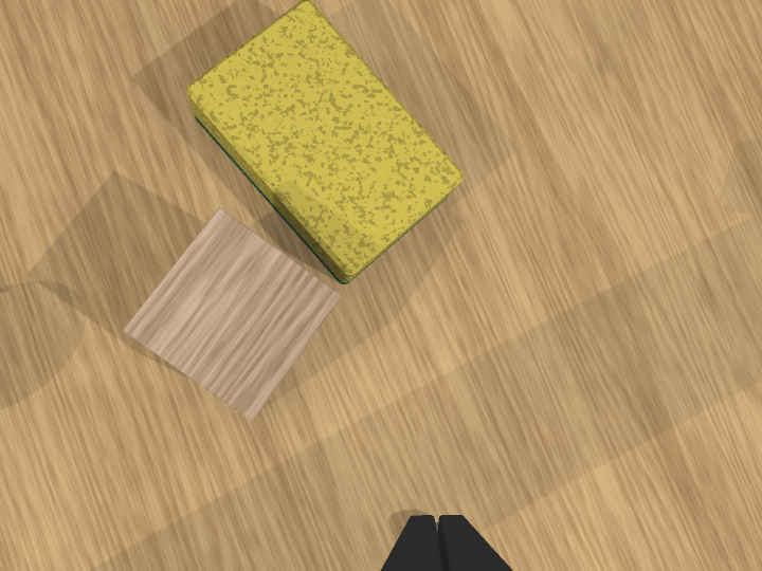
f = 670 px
<question>The cube @ (233, 314) relative to the end effector axis, up/down, as seen from the wrist camera? I need it in centimetres.</question>
<answer>0.5 up</answer>
<question>Exercise: find the lateral displacement from the fingertips to the sponge @ (323, 140). I need it in centimetres.</question>
<answer>3.2 to the left</answer>
<question>Whether the surface at (669, 184) is to the gripper's right. Yes or no?</question>
<answer>yes</answer>
<question>How far apart are the jaw tips and the surface at (666, 150)? I need it in centimetres.</question>
<answer>25.0</answer>
<question>Determine the left-right offset of the cube @ (233, 314) from the fingertips. I need it in centimetres.</question>
<answer>6.0 to the left</answer>
<question>Checking alignment with the surface at (508, 498): does the arm go left or right?</question>
<answer>right</answer>
